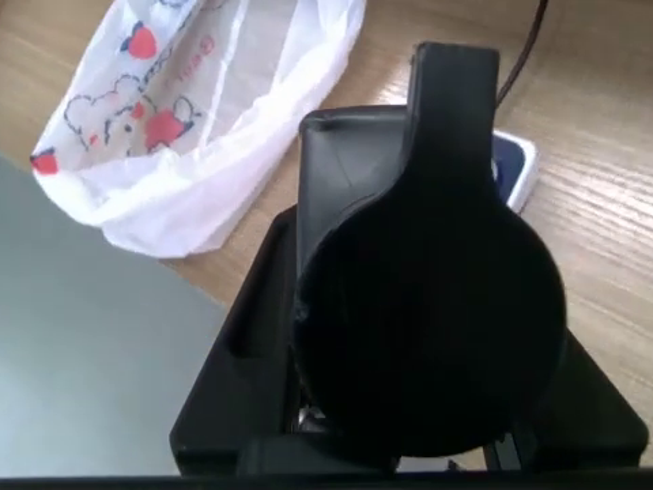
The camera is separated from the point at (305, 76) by 32 cm.
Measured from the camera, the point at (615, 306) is 26 cm away.
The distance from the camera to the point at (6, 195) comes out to 171 cm.
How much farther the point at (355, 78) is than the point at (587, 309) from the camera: 8 cm.
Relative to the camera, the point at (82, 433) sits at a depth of 141 cm.
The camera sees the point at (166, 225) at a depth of 32 cm.
